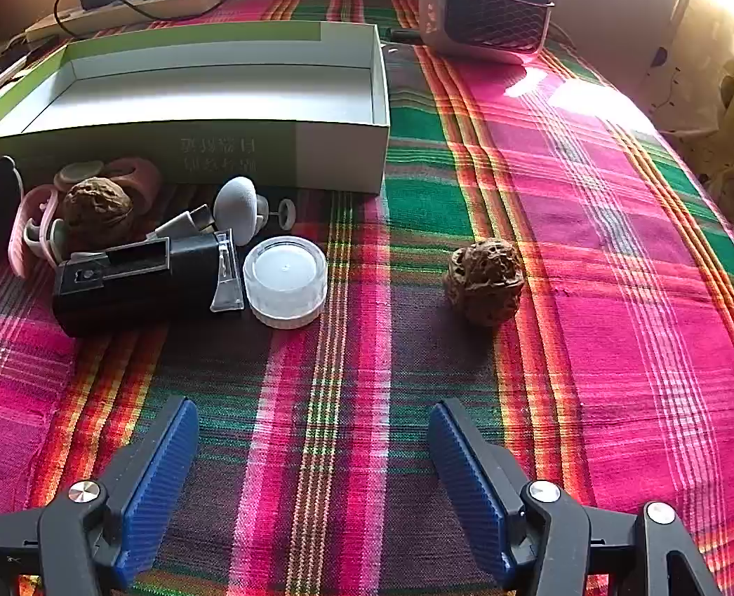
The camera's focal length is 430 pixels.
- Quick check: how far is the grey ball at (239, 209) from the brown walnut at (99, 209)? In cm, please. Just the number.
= 5.5
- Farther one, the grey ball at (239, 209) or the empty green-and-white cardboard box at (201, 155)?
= empty green-and-white cardboard box
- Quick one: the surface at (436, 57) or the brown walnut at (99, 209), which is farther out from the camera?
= surface at (436, 57)
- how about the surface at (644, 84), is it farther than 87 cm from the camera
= No
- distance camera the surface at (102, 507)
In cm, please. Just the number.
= 6.2
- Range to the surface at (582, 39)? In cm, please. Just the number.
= 49.0
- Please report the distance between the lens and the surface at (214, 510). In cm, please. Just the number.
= 10.2
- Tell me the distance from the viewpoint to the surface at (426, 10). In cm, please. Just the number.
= 29.2
